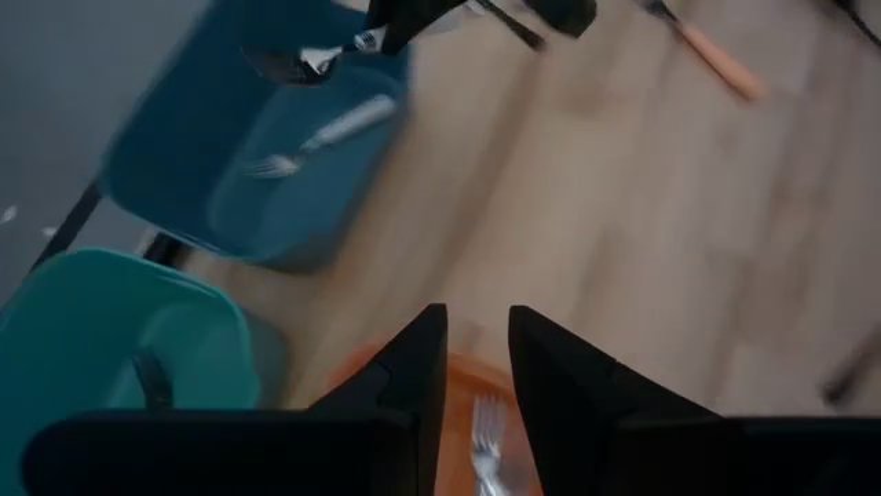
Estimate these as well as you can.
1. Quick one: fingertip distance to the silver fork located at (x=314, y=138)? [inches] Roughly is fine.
17
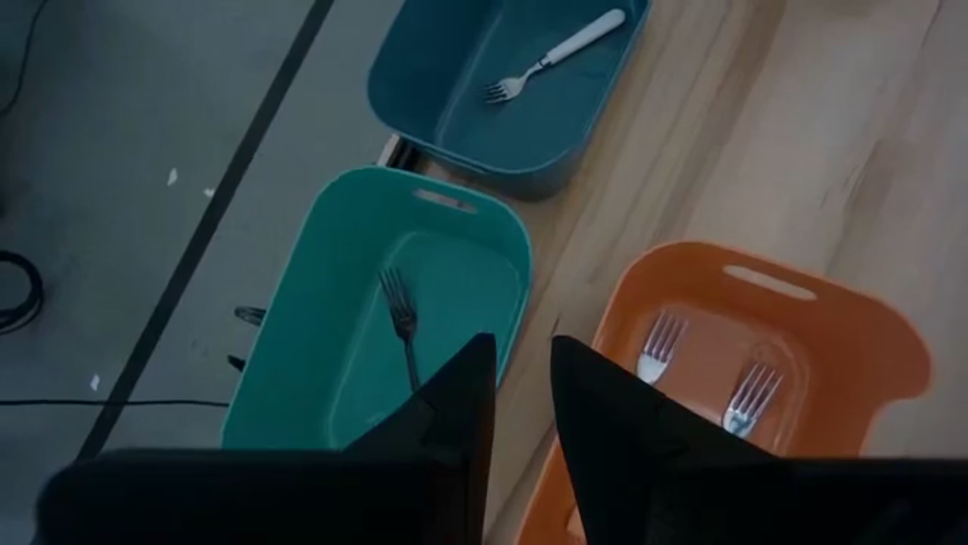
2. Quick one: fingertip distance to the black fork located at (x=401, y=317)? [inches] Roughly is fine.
15
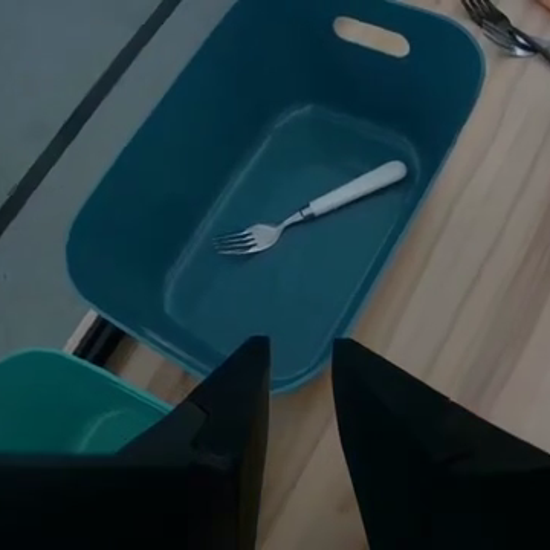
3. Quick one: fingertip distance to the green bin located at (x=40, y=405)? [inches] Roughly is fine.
11
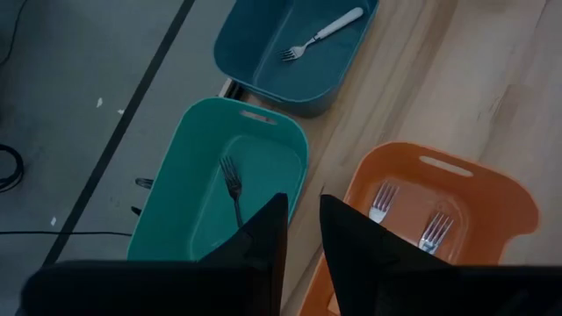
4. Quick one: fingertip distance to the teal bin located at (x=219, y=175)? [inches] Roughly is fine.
15
